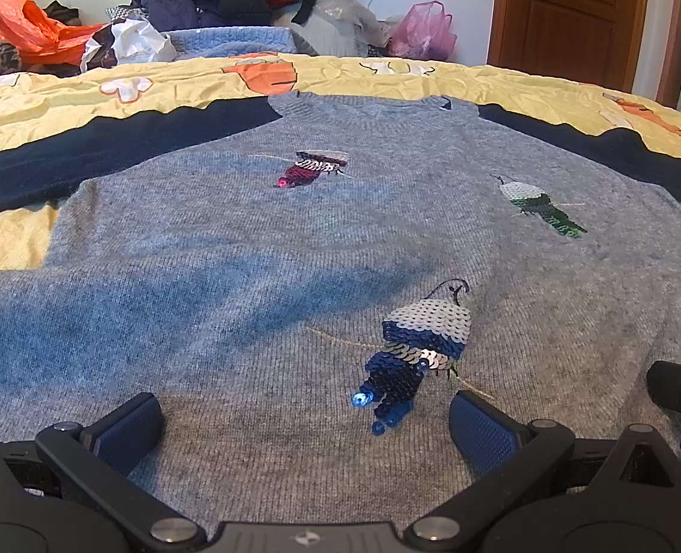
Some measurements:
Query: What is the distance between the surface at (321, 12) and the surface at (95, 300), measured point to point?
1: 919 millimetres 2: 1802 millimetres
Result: 2
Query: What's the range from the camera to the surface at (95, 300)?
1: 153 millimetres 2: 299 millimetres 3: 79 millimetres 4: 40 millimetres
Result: 1
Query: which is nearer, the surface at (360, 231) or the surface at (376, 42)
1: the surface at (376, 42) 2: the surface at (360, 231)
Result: 2
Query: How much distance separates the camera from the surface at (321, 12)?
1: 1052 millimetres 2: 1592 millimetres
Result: 2
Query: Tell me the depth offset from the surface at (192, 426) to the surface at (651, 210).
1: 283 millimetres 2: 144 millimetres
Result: 2
